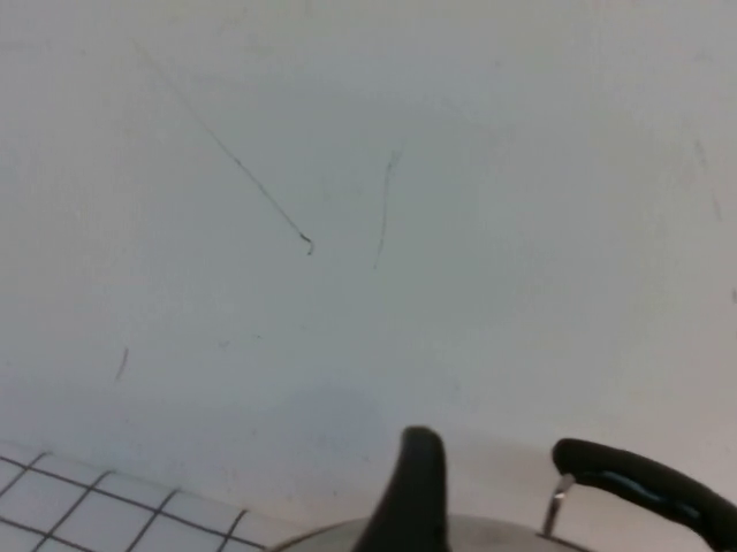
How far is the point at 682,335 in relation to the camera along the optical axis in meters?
0.30

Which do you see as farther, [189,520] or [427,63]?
[189,520]

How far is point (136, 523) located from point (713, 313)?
0.35m

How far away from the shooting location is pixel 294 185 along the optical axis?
32.9cm

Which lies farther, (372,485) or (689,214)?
(372,485)

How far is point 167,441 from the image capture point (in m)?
0.43

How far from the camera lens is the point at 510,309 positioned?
1.056 feet

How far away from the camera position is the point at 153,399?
1.368 feet

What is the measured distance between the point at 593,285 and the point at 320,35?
0.16 m

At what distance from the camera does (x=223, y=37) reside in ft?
1.02

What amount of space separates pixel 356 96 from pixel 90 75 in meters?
0.14

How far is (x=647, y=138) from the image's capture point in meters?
0.27

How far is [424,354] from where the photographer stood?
13.64 inches

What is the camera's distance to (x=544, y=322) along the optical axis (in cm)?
31.9

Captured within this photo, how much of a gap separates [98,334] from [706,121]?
12.98 inches

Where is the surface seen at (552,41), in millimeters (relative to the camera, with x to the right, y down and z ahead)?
(70, -95, 267)

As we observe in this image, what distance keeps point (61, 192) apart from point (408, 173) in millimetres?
191

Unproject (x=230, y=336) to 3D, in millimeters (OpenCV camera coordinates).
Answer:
(-74, 25, 382)

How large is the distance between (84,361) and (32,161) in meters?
0.12

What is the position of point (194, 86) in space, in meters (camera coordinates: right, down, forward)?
(-0.080, -0.095, 0.327)
